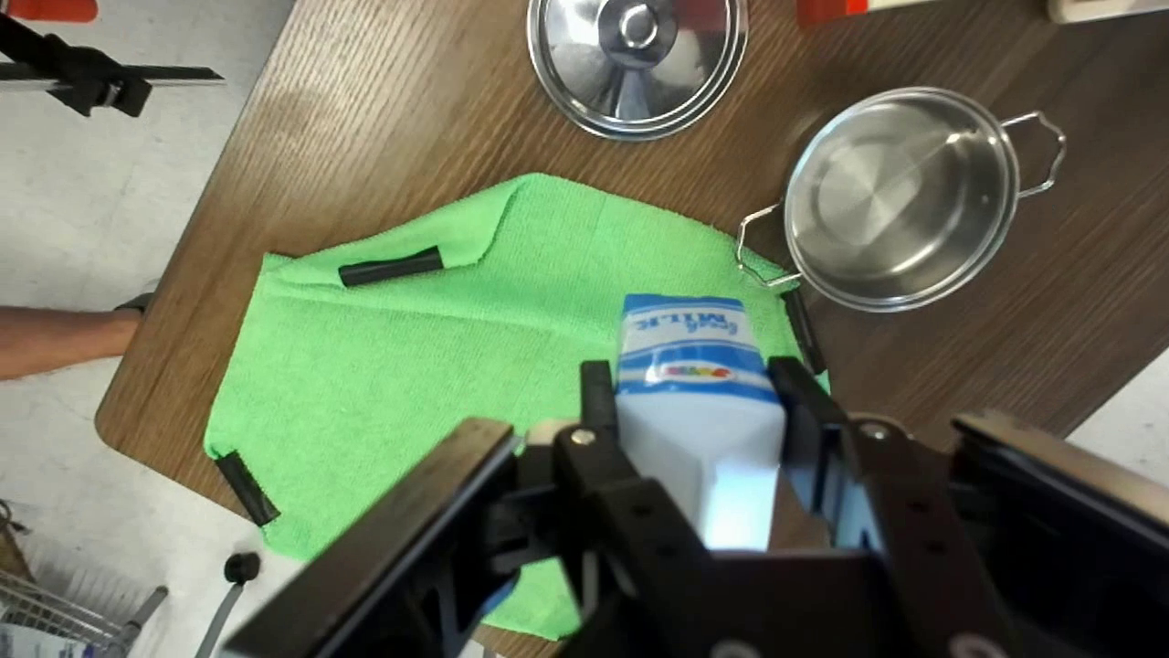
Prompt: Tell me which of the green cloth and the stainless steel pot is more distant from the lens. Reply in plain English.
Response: I'd go with the green cloth.

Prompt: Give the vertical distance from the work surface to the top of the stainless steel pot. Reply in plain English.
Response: Its top is 2.0 centimetres up.

